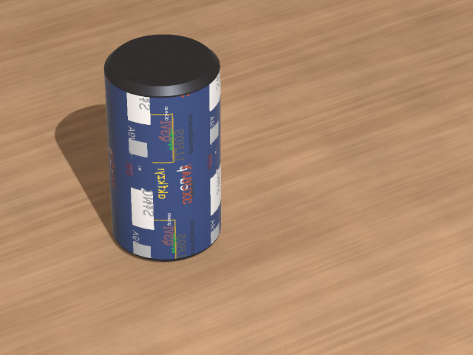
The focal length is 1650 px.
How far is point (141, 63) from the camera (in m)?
0.93
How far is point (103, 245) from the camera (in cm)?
99.5
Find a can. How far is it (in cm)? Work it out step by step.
Position in the image: (164, 146)
Edge pixels: (161, 34), (164, 261)
Apparent size = √((164 − 161)² + (261 − 34)²) = 227 px
Real size ≈ 13.4 cm
Depth = focal length × real size / apparent size = 1650 × 13.4 / 227 = 97.4 cm
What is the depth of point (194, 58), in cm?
93.7
